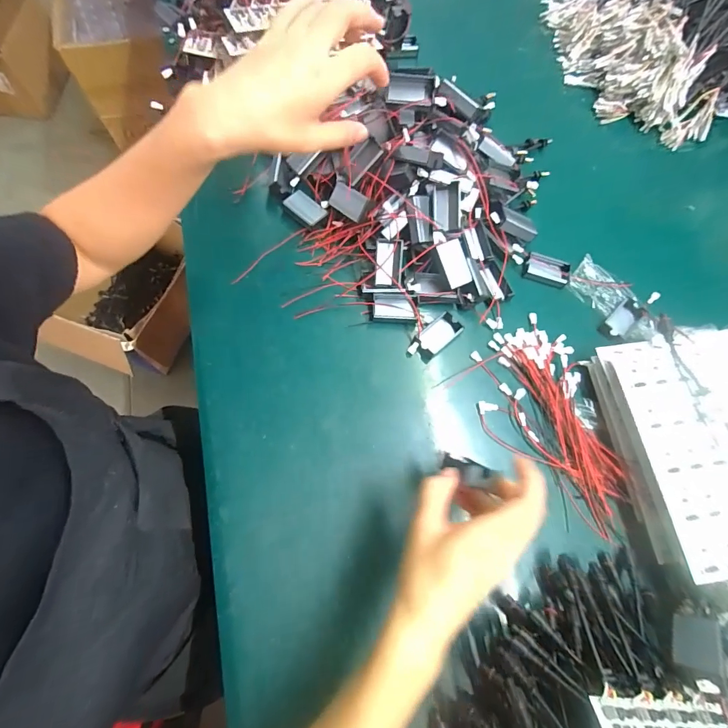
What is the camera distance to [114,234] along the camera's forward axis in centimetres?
33.8

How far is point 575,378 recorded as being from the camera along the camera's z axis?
423 mm

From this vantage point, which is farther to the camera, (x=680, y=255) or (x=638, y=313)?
(x=680, y=255)

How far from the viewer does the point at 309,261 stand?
0.456m

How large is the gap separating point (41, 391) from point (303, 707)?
31.0cm

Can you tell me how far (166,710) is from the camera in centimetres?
43.2

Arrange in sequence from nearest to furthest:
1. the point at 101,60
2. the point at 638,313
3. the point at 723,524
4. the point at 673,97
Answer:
the point at 723,524
the point at 638,313
the point at 673,97
the point at 101,60

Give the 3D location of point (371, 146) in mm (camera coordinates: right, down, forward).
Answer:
(8, -239, 425)

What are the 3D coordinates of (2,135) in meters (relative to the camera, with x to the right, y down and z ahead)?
(-1.272, -0.806, 1.362)

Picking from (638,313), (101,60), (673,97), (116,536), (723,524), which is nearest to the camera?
(116,536)

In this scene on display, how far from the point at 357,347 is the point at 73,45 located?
1.185 m

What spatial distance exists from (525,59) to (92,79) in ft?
3.593

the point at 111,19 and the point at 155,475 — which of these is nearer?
the point at 155,475

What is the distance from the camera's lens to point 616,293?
0.467 meters

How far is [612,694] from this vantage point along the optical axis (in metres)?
0.269

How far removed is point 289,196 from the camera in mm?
468

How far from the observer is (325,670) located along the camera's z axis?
0.324 metres

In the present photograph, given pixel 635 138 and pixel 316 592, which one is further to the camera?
pixel 635 138

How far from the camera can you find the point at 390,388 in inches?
16.31

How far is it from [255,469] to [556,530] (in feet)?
0.985

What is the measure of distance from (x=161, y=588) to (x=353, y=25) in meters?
0.457

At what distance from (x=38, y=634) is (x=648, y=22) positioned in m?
0.895

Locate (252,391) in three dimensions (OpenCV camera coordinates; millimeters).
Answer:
(-115, 28, 399)
